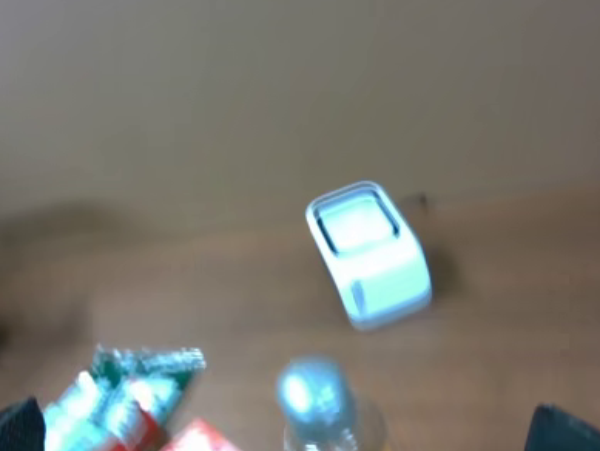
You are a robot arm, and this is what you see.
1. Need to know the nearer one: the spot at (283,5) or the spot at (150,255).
the spot at (283,5)
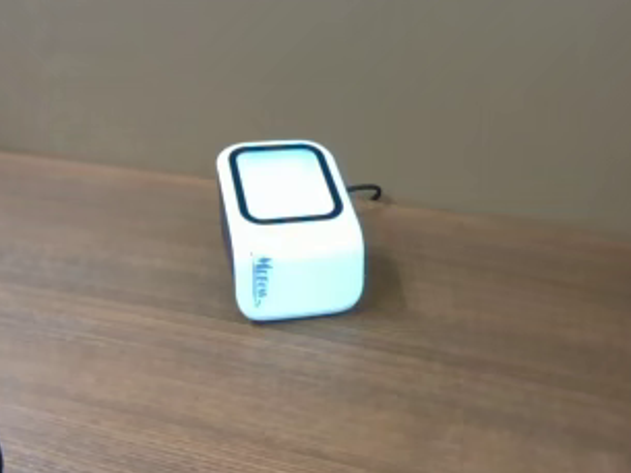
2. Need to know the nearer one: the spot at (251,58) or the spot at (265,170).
the spot at (265,170)
